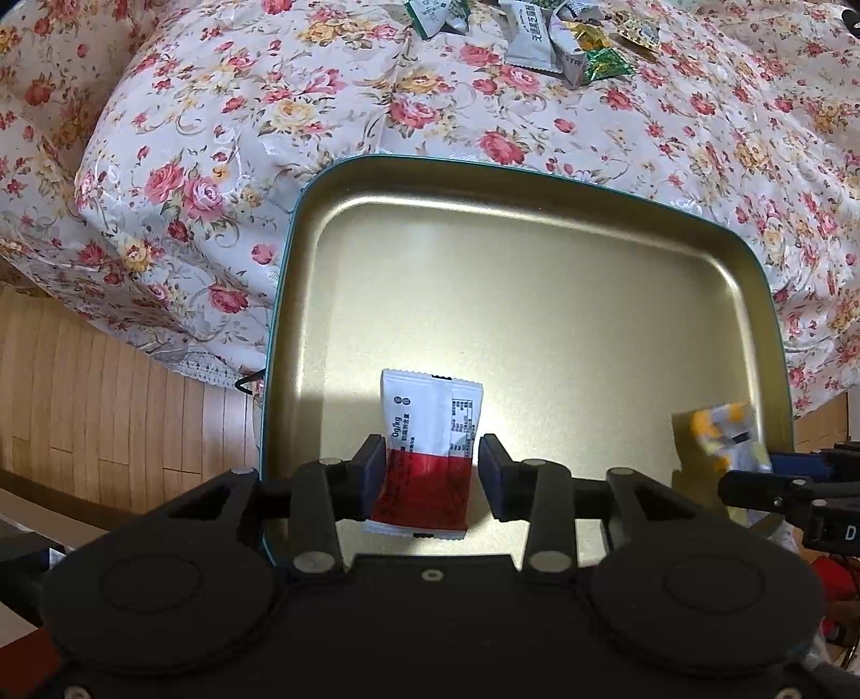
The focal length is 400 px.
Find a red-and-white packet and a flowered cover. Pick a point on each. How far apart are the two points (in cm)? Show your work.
Red-and-white packet: pixel (431, 413), depth ≈ 18.2 cm
Flowered cover: pixel (736, 127), depth ≈ 26.1 cm
Difference across the image ≈ 38.6 cm
Depth difference = 26.1 - 18.2 = 7.9 cm
Distance = sqrt(difference across the image^2 + depth difference^2) = sqrt(38.6^2 + 7.9^2) = 39.4 cm
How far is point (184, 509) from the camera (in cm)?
7.3
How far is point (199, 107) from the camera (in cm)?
19.2
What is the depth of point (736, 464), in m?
0.165
